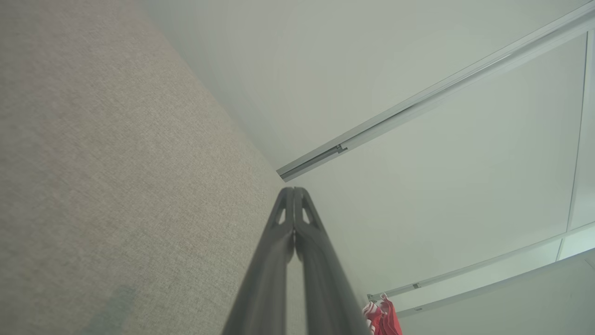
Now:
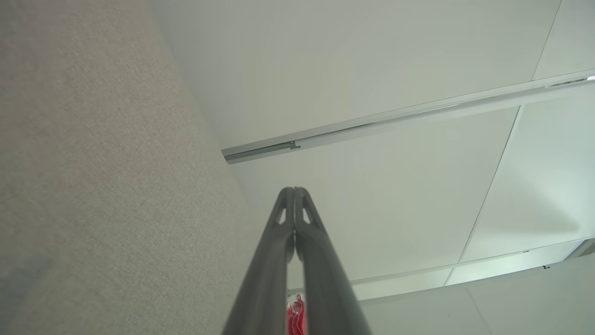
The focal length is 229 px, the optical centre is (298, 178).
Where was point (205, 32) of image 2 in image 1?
[239, 74]
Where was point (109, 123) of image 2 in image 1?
[191, 169]
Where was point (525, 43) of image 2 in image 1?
out of view
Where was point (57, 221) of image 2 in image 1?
[175, 248]
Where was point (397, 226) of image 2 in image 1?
[478, 204]
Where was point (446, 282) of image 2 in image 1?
[558, 256]
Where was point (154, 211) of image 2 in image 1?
[237, 230]
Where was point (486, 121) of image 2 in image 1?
[551, 61]
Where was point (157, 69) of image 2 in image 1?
[212, 117]
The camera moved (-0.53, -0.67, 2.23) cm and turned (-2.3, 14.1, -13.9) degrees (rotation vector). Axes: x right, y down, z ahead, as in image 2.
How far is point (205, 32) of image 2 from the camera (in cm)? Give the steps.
Match in image 1: (239, 74)
Lens distortion: small
Without the rotation = (239, 74) rotated by (2.3, -14.1, 13.9) degrees = (204, 33)
Shift in x = 204 - 205 = -1 px, too small to triangulate
Estimated depth ~ 52.2 cm
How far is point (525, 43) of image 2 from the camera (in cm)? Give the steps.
Match in image 1: out of view, so can't triangulate
Estimated depth ~ 58.7 cm
